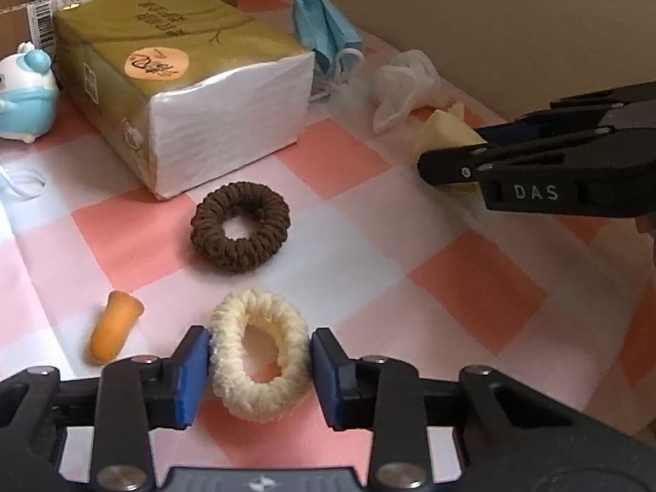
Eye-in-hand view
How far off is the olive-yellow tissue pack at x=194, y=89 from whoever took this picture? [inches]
7.7
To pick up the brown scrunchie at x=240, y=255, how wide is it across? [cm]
4.1
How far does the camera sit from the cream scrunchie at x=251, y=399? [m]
0.133
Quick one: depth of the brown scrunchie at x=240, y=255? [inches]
7.7
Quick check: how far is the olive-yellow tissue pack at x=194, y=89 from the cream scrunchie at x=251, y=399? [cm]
12.8
